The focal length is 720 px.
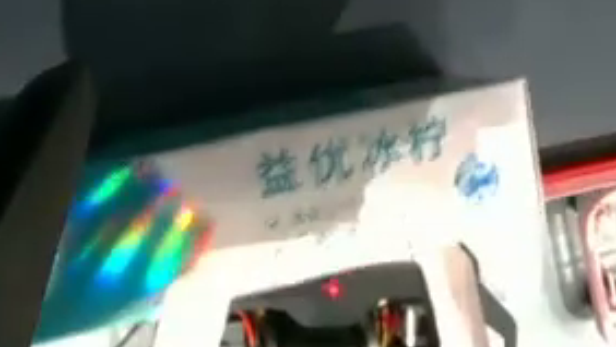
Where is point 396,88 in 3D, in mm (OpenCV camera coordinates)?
(25, -24, 202)

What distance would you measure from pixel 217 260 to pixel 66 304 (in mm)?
34

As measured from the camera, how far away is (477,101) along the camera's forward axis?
17.6 cm

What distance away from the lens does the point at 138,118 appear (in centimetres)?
20.6

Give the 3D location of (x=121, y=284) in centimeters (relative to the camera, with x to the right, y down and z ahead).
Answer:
(-4.2, 2.5, 16.4)

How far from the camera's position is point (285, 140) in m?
0.166

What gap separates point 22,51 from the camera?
193mm

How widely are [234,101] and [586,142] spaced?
0.121 metres

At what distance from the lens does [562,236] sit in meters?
1.279

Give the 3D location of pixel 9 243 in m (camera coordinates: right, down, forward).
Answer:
(-0.041, 0.009, 0.099)

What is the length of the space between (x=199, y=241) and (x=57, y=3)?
0.080 meters

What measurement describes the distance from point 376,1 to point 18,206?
0.138 metres

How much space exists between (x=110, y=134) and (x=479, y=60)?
0.114 m

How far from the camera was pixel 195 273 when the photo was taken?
0.549 feet

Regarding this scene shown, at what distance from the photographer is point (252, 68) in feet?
0.688

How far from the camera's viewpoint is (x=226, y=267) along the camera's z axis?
169 mm

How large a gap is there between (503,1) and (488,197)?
0.073m

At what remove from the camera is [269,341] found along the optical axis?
1.037 metres
